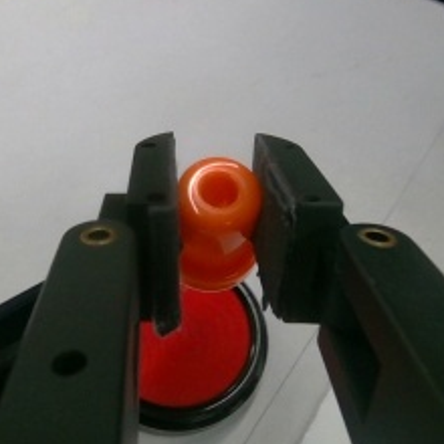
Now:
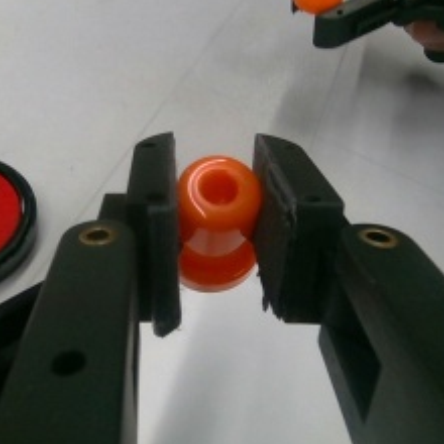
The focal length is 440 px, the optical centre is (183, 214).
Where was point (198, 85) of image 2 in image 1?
[430, 191]
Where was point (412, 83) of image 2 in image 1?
out of view
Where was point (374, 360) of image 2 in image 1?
on the gripper
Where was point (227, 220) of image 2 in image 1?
moved
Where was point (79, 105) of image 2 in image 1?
hidden
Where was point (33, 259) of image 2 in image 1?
[256, 399]
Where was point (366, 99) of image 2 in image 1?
out of view
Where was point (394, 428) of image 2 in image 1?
on the gripper
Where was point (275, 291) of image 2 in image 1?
on the gripper
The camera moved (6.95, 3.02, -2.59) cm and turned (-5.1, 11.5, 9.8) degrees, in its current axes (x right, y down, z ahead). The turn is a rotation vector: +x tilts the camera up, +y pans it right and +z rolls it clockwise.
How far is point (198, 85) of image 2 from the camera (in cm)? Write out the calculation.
In image 1: (430, 191)
Lens distortion: small
Without the rotation = (430, 191) rotated by (5.1, -11.5, -9.8) degrees = (317, 123)
Shift in x = 317 - 198 = 119 px
Pixels from centre = 317 - 183 = 134 px
Depth = (focal length * move right - pixels from centre * move ahead) / shift = (440 * 6.95 - 134 * (-2.59)) / 119 = (3058 - (-347.06)) / 119 = 3405.06 / 119 = 28.6 cm
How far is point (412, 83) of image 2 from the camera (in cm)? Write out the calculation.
In image 1: out of view, so can't triangulate
Depth: about 33.3 cm
